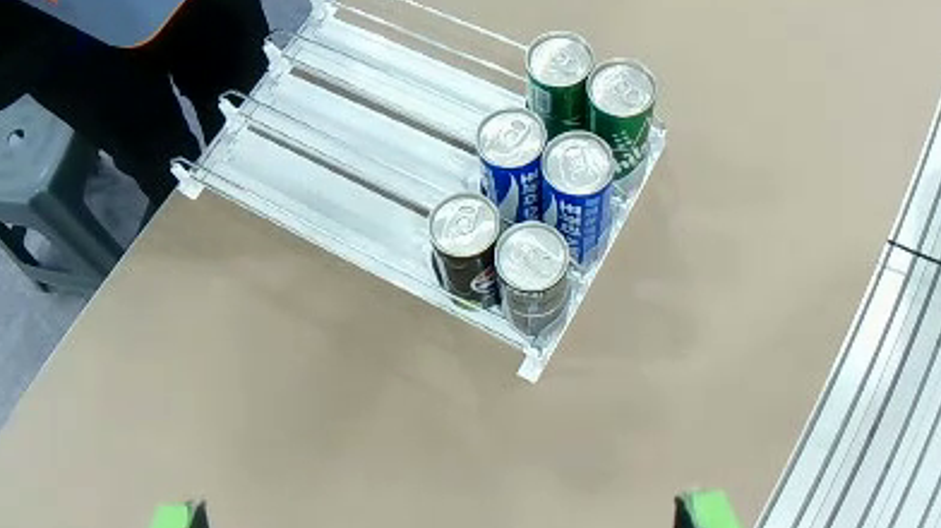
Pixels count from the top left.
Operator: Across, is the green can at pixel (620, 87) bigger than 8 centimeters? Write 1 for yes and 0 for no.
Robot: 0
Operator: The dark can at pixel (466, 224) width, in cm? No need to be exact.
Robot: about 4 centimeters
